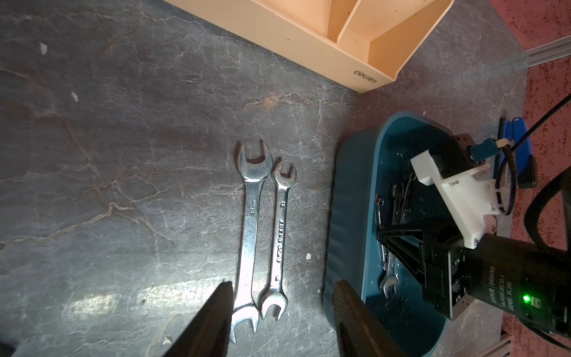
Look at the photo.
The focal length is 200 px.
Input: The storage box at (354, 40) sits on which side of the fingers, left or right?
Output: right
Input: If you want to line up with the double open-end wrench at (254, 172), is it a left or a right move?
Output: left
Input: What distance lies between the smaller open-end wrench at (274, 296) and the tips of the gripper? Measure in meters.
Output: 0.126 meters
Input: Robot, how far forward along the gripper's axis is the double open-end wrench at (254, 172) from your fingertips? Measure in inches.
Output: 4.4 inches
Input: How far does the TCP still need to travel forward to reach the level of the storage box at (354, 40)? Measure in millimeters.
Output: 218 millimeters
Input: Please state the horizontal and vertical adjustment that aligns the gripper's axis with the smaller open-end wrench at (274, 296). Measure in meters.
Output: left 0.009 meters, down 0.105 meters
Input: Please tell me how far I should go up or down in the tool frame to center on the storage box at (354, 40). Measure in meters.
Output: up 0.116 meters
